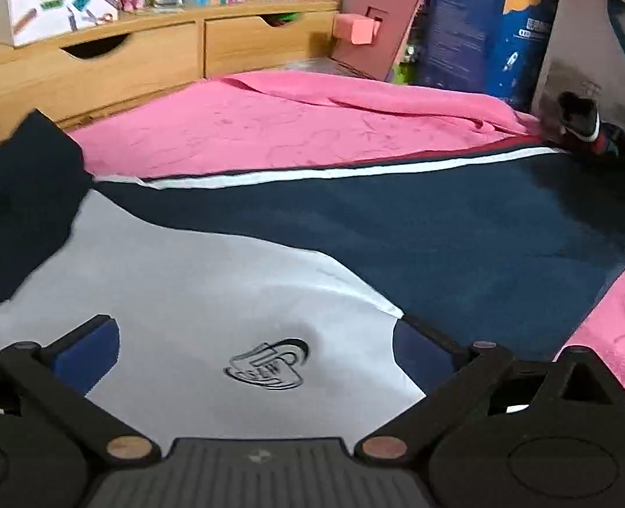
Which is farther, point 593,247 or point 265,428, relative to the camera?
point 593,247

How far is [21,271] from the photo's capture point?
194 mm

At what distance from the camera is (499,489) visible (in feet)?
0.170

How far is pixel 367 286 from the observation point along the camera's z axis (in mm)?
216

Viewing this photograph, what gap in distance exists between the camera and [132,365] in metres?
0.165

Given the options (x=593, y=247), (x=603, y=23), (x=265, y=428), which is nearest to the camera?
(x=265, y=428)

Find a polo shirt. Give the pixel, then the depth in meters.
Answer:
[174, 280], 0.203 meters

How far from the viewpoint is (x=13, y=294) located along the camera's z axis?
184 mm

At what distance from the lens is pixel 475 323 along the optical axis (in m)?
0.216

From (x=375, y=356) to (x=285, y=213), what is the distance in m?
0.108

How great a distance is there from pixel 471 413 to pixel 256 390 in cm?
10.9

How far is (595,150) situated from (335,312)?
38.4 centimetres

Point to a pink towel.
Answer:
(318,118)

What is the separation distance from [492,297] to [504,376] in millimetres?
158

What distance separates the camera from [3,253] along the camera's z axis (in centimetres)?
19.9

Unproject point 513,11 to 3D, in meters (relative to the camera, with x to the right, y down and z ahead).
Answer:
(0.233, -0.258, 0.391)

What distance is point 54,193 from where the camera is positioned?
0.710ft

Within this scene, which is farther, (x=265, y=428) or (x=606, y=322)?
(x=606, y=322)

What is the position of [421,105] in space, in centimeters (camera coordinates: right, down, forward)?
(12.1, -15.6, 43.9)
